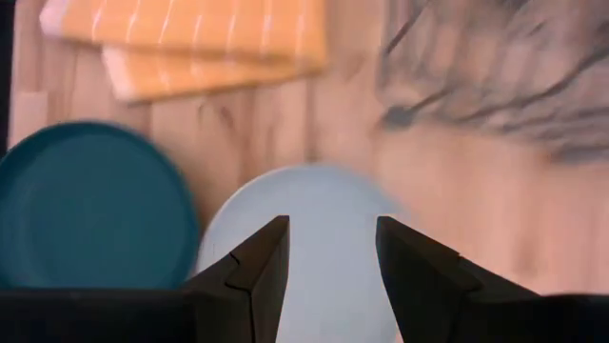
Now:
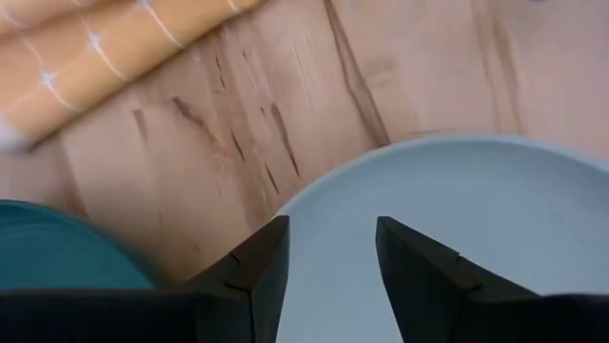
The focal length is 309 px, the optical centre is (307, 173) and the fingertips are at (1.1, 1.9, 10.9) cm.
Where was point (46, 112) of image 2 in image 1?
[155, 90]
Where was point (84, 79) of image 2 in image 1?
[181, 83]
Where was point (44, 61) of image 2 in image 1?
[164, 68]
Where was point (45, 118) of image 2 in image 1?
[152, 92]
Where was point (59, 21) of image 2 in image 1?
[180, 54]
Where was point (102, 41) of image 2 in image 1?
[197, 71]
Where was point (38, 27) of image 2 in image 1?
[167, 52]
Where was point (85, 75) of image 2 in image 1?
[182, 82]
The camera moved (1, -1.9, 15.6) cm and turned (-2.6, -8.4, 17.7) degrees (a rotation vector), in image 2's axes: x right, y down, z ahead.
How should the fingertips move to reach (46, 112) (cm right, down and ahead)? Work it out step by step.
Same point in image 1: (155, 90)
Lens distortion: small
With the camera's turn undone = (155, 90) rotated by (2.6, 8.4, -17.7) degrees = (187, 122)
Parallax in x = 187 - 46 = 141 px
Pixels from centre = 187 - 307 = -120 px
Depth = (focal length * move right - pixels from centre * move ahead) / parallax = (309 * 1 - (-120) * 15.6) / 141 = (309 - (-1872)) / 141 = 2181 / 141 = 15.5 cm
Right of the camera ≈ -13.3 cm
Down from the camera ≈ -3.1 cm
From the fingertips = (right, down, depth) - fingertips = (-13.3, -3.1, 15.5) - (1.1, 1.9, 10.9) = (-14.4, -5.0, 4.6) cm
Between the fingers? no
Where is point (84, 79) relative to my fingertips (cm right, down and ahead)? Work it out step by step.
Same point in image 1: (181, 83)
Lens distortion: small
With the camera's turn undone = (181, 83) rotated by (2.6, 8.4, -17.7) degrees = (207, 107)
Parallax in x = 207 - 84 = 123 px
Pixels from centre = 207 - 307 = -100 px
Depth = (focal length * move right - pixels from centre * move ahead) / parallax = (309 * 1 - (-100) * 15.6) / 123 = (309 - (-1560)) / 123 = 1869 / 123 = 15.2 cm
Right of the camera ≈ -11.1 cm
Down from the camera ≈ -4.7 cm
From the fingertips = (right, down, depth) - fingertips = (-11.1, -4.7, 15.2) - (1.1, 1.9, 10.9) = (-12.2, -6.6, 4.3) cm
Between the fingers? no
